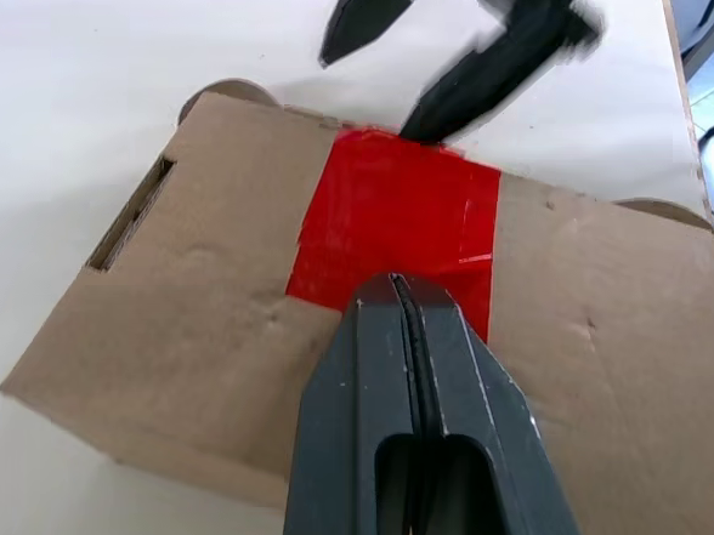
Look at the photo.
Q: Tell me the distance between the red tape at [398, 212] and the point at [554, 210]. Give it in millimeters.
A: 41
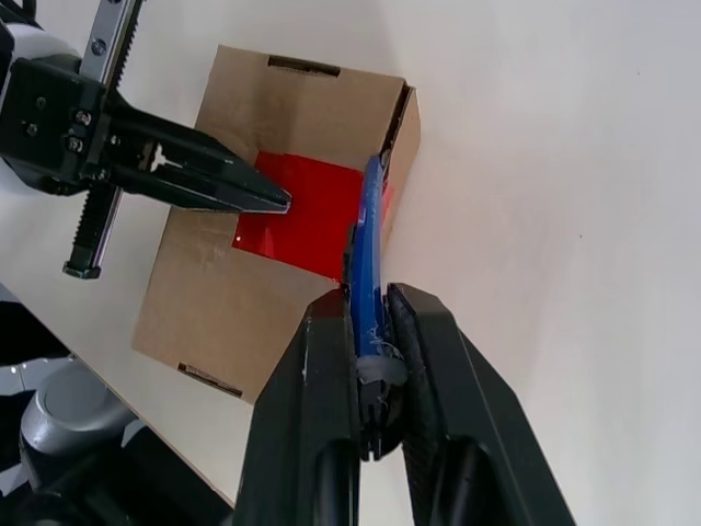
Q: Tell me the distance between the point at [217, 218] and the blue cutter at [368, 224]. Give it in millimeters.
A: 104
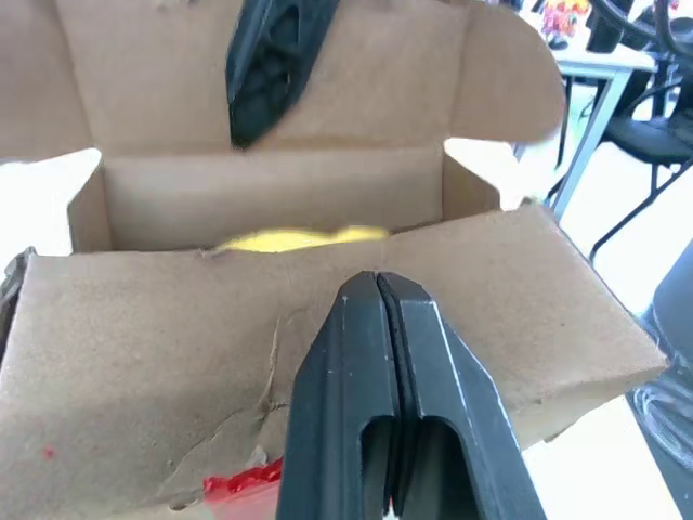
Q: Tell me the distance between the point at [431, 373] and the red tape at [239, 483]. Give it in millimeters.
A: 45
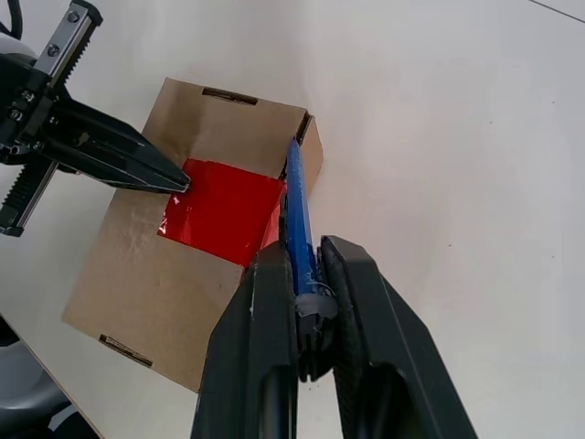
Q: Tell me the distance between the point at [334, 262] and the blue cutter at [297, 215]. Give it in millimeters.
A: 23
